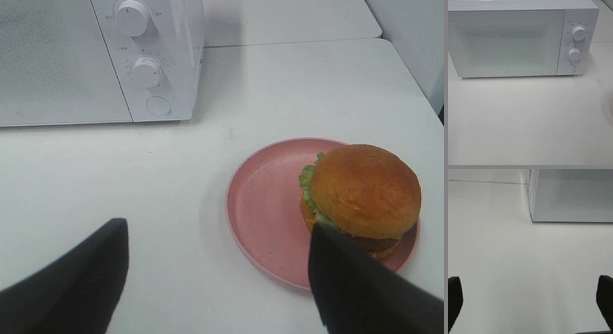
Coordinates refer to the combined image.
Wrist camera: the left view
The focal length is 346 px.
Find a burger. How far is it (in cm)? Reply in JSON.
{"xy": [364, 191], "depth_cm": 30.7}
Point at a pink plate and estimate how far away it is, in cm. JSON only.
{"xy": [263, 208], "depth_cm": 42.1}
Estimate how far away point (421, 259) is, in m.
0.370
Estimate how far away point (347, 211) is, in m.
0.309
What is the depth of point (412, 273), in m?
0.362
